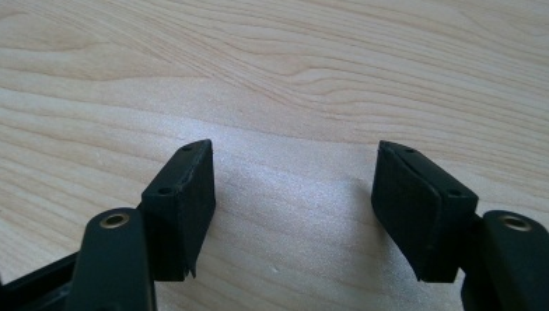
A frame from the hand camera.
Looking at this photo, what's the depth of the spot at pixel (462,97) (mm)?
About 132 millimeters
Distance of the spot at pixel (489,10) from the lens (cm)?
About 16 centimeters
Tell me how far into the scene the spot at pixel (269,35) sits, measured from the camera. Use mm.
About 148 millimeters
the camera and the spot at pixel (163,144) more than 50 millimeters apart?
Yes
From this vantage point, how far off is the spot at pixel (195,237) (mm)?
About 74 millimeters
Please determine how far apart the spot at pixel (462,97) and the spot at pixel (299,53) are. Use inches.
About 3 inches
